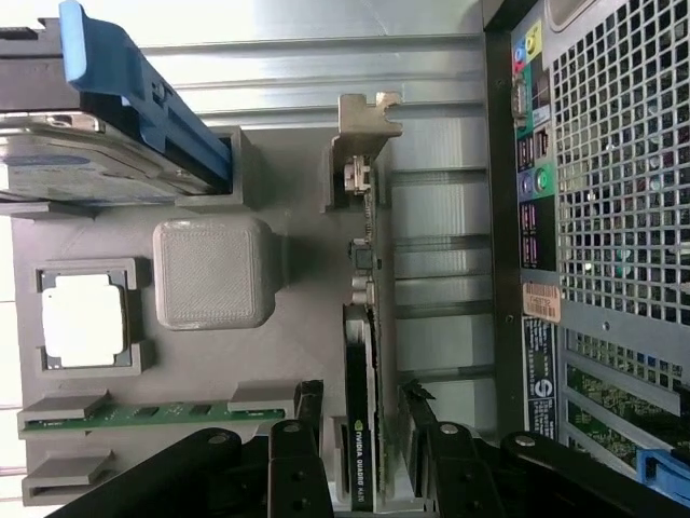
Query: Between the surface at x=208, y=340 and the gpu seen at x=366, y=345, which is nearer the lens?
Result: the gpu seen at x=366, y=345
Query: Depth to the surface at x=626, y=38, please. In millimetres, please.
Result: about 147mm
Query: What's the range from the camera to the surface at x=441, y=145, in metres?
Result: about 0.252m
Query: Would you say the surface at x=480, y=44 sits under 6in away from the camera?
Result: no
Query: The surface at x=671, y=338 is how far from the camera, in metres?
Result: about 0.135m
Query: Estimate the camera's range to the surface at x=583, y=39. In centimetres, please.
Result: about 17.0cm
